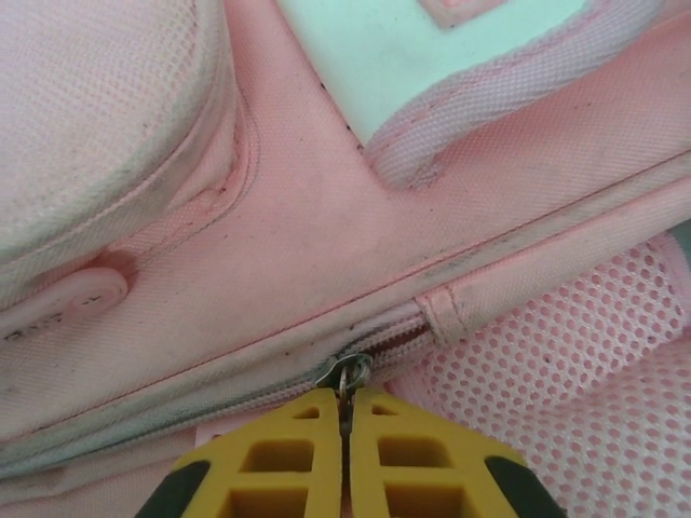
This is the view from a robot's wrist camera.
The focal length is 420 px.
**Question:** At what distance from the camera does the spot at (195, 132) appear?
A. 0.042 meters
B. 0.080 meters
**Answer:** B

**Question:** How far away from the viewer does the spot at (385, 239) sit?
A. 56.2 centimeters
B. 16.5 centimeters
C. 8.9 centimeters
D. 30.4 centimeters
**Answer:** C

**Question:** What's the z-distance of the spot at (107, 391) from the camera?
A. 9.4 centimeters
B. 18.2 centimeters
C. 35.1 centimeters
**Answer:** A

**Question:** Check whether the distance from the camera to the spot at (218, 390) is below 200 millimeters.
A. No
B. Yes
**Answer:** B

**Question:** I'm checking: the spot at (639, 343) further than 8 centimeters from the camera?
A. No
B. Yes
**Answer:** B

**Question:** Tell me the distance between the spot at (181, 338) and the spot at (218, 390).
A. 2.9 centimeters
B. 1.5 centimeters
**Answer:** B

